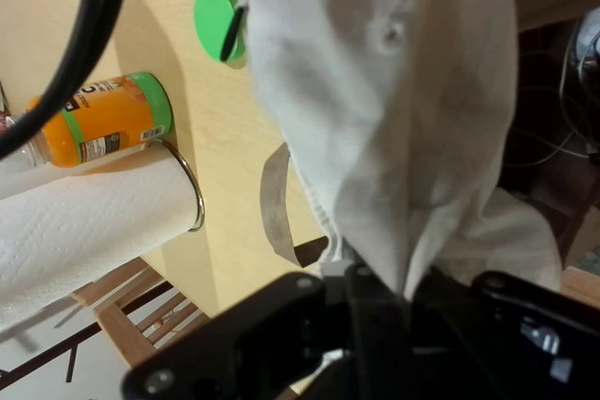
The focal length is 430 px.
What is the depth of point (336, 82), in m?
0.122
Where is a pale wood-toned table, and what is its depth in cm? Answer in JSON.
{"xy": [220, 160], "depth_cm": 55.1}
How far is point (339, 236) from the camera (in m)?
0.136
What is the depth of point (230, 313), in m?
0.108
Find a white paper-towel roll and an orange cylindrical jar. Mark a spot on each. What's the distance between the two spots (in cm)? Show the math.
White paper-towel roll: pixel (73, 221), depth ≈ 51.5 cm
Orange cylindrical jar: pixel (116, 121), depth ≈ 53.2 cm
Gap across the image ≈ 13.1 cm
Depth gap = 53.2 − 51.5 = 1.7 cm
Distance = √(gap across the image² + depth gap²) = √(13.1² + 1.7²) = 13.2 cm
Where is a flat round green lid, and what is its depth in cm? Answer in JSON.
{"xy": [211, 25], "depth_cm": 42.4}
